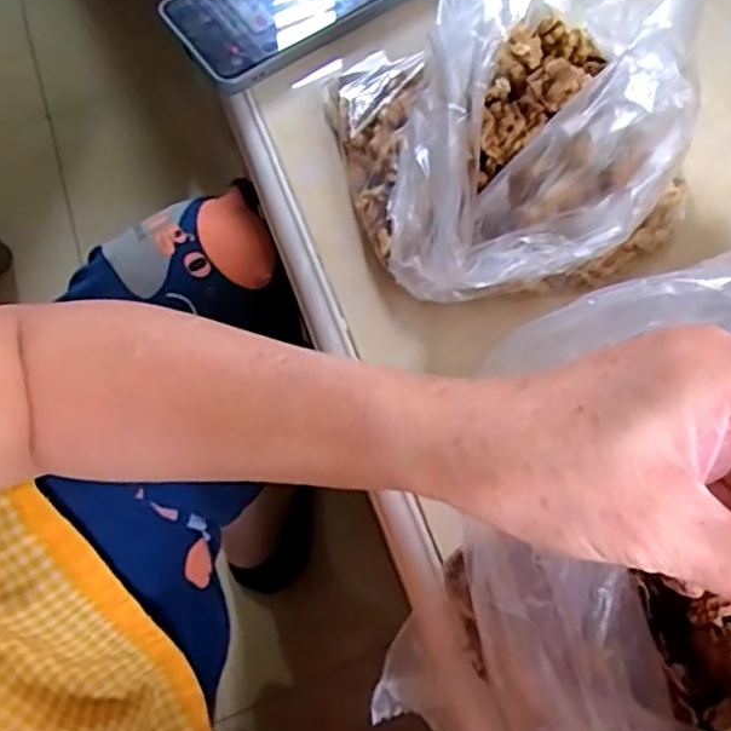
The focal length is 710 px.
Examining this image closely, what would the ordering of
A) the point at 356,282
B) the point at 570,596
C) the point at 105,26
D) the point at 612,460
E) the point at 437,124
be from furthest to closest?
the point at 105,26
the point at 356,282
the point at 437,124
the point at 570,596
the point at 612,460

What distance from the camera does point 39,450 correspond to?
302mm

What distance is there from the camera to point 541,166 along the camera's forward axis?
0.29 metres

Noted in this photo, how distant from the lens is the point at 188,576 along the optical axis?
1.502ft

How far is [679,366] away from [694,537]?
0.143 ft

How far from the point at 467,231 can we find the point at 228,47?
178mm

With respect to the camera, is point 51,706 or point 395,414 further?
point 51,706

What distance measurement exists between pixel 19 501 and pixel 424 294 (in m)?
0.22

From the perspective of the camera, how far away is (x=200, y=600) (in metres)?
0.48

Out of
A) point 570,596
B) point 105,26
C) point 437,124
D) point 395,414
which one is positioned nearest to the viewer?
point 395,414

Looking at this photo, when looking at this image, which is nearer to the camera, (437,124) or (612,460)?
(612,460)

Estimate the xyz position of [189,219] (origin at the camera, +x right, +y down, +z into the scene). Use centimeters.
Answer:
(-9.4, -8.0, 37.8)

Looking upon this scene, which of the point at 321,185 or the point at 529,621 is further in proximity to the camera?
the point at 321,185

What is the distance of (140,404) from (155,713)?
0.27m

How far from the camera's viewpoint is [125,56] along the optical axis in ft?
3.55

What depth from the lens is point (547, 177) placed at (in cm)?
29.0

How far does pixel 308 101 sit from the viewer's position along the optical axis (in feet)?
1.20

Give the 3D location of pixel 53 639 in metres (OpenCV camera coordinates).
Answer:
(-0.157, 0.137, 0.386)

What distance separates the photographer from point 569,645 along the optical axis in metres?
0.23

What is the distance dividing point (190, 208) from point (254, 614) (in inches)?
18.91

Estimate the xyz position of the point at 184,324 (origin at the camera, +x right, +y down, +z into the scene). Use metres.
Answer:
(-0.071, -0.017, 0.285)

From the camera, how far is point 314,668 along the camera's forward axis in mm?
715

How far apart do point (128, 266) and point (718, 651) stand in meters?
0.31
